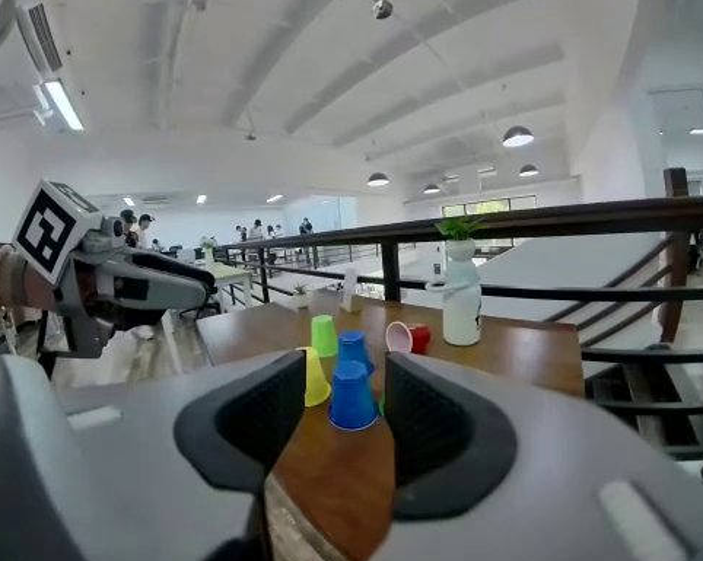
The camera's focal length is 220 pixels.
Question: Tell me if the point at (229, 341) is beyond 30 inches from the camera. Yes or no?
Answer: No

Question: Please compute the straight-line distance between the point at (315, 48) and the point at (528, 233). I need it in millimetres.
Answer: 3663 millimetres

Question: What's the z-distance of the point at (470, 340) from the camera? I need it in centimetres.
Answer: 45.6 centimetres

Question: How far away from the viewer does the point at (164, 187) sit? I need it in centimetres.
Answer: 318.2 centimetres

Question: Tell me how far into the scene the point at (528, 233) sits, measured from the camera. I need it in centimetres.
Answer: 51.3 centimetres

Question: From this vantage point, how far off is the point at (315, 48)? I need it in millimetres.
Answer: 2084 millimetres

